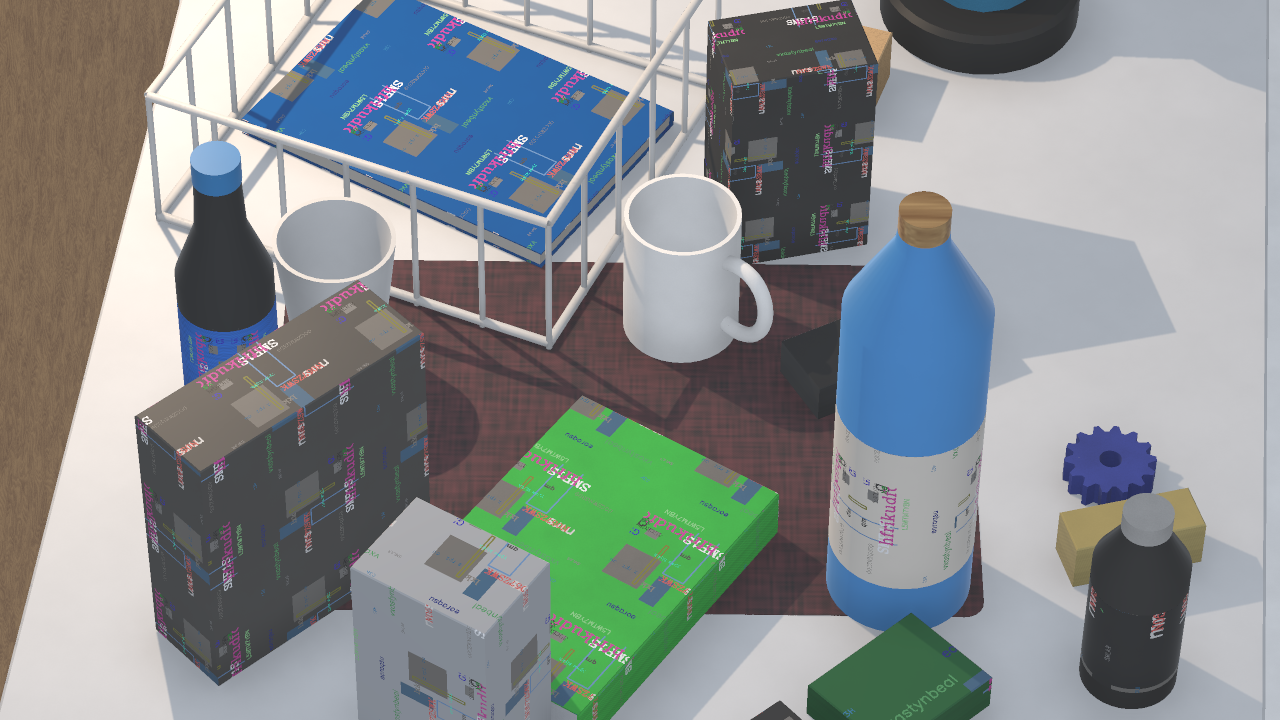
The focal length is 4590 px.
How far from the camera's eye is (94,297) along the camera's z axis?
3349mm

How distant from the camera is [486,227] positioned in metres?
2.985

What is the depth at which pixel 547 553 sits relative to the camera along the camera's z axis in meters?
2.758

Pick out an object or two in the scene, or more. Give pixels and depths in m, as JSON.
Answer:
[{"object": "mug", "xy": [687, 270], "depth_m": 2.860}, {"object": "gear", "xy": [1108, 466], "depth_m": 2.857}]

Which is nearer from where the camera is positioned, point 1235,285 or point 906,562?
point 906,562

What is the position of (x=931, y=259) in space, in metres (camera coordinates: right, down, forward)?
(0.164, -0.056, 2.577)

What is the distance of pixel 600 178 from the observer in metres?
3.019

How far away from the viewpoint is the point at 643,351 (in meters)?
2.924

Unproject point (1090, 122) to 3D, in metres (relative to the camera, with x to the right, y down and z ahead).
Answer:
(0.302, -0.159, 3.081)

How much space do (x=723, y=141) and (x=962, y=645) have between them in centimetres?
38.0

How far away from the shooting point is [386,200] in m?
3.022

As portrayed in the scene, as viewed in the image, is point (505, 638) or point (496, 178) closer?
point (505, 638)

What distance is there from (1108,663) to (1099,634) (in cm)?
2.1

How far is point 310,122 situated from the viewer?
3.054 metres

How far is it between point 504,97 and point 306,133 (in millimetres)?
136

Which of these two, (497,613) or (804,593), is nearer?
(497,613)

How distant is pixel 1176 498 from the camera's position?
9.170ft

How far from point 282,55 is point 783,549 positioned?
552mm
